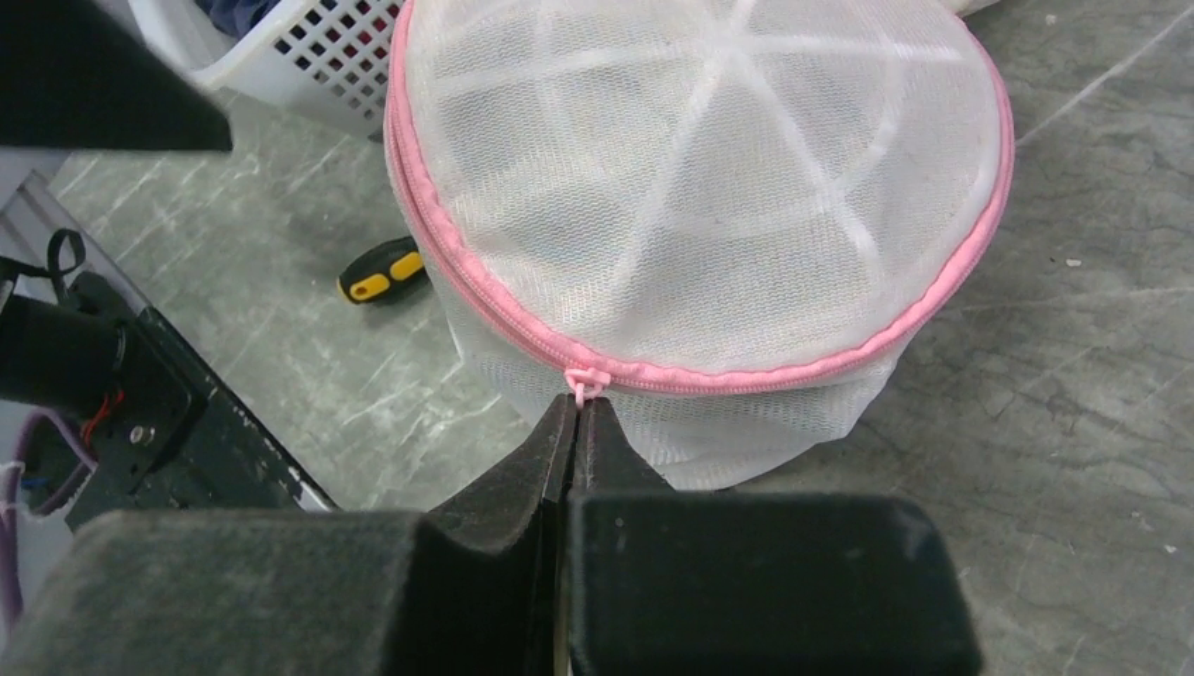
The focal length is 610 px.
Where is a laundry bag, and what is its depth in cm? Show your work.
Pixel: (703, 175)
Opposite edges: (420, 244), (986, 244)
Size in pixels = 986 - 420 = 566 px
True size ≈ 14.5 cm
Distance from the camera = focal length · true size / size in pixels = 610 · 14.5 / 566 = 15.6 cm
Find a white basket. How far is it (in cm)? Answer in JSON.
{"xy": [309, 62], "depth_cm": 31.1}
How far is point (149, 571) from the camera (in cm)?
3.1
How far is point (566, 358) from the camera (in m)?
0.142
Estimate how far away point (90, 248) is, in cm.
48.1
